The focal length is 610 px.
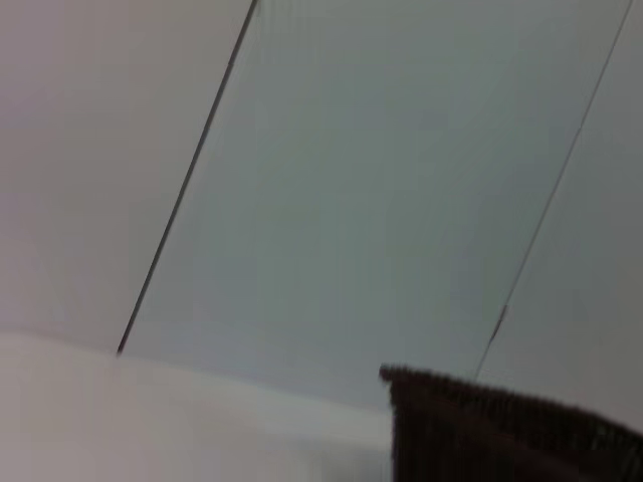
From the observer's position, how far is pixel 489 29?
1.750 ft

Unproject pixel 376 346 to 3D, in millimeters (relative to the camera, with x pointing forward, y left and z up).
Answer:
(611, -61, -103)

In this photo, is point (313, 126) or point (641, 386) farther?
point (641, 386)

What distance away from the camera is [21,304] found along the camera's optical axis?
19.49 inches

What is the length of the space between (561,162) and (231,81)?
330 mm

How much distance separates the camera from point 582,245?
2.104ft

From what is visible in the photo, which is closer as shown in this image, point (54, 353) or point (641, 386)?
point (54, 353)

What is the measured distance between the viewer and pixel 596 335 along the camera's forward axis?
685 millimetres

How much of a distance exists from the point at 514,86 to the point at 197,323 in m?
0.357

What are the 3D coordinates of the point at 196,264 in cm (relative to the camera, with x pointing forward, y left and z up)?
(52.7, 10.2, -1.8)

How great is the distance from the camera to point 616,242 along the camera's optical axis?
651 millimetres

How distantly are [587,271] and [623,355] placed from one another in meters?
0.128

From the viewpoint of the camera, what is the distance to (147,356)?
1.789 feet

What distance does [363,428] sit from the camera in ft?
1.994

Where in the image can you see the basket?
(501,431)

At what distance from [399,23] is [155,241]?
0.887 feet

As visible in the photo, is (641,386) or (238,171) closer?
(238,171)

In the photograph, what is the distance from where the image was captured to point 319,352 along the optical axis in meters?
0.593
